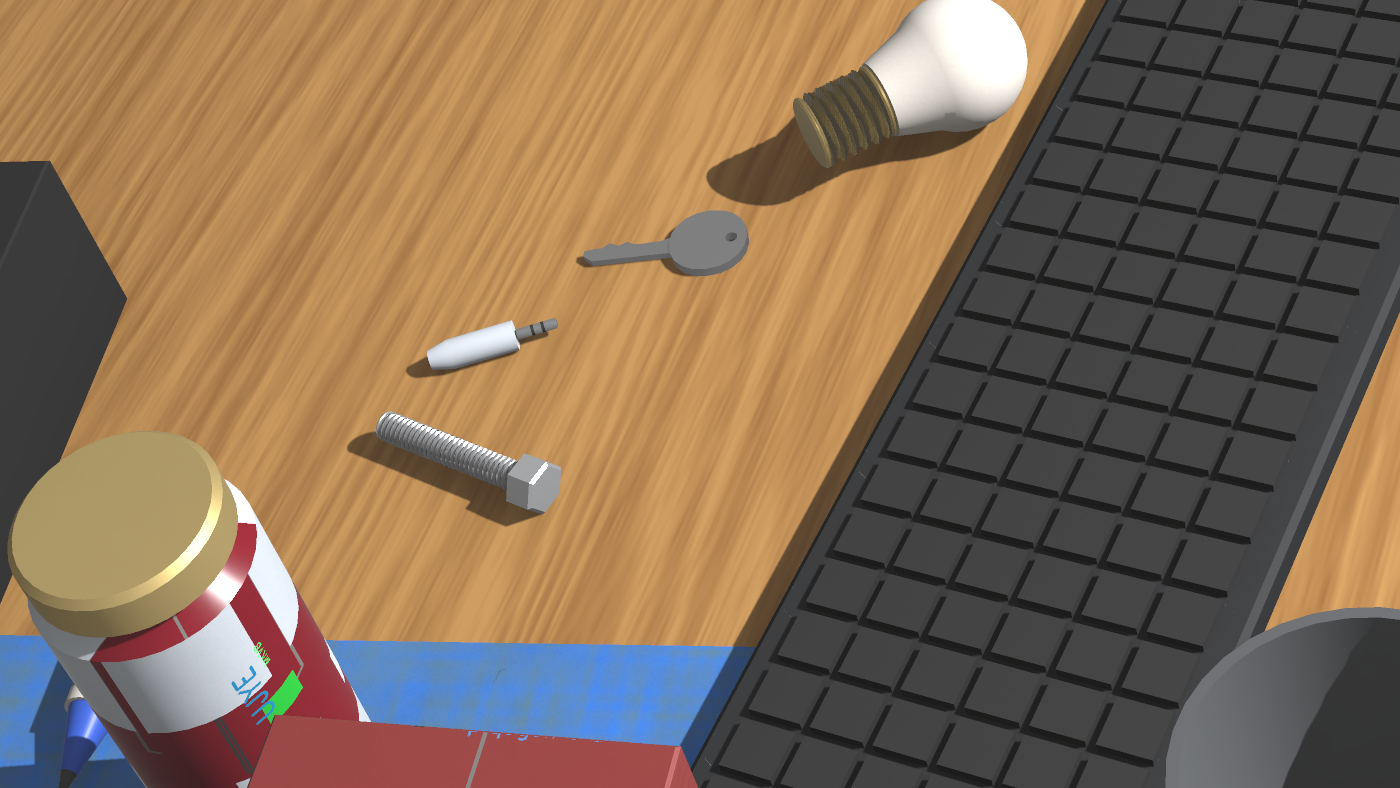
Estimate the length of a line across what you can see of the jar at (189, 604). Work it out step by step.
Actual size ≈ 5.9 cm
Edges: (67, 673), (277, 555)
Size in the image = √((277 − 67)² + (673 − 555)²) = 241 px
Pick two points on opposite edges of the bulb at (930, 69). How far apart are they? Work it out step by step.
Actual size ≈ 7.7 cm
Edges: (793, 106), (1025, 45)
Size in the image = √((1025 − 793)² + (106 − 45)²) = 240 px
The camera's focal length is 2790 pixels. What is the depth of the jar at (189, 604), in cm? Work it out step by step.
Depth = focal length × actual size ÷ size in the image = 2790 × 5.9 ÷ 241 = 68.3 cm
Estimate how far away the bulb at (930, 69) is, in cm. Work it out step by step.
Depth = focal length × actual size ÷ size in the image = 2790 × 7.7 ÷ 240 = 89.5 cm
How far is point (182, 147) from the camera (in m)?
1.004
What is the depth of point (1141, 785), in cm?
72.4
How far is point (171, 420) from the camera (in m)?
0.916
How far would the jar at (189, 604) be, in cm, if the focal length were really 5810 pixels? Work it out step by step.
Depth = focal length × actual size ÷ size in the image = 5810 × 5.9 ÷ 241 = 142.2 cm
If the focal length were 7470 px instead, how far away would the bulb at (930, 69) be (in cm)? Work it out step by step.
Depth = focal length × actual size ÷ size in the image = 7470 × 7.7 ÷ 240 = 239.7 cm
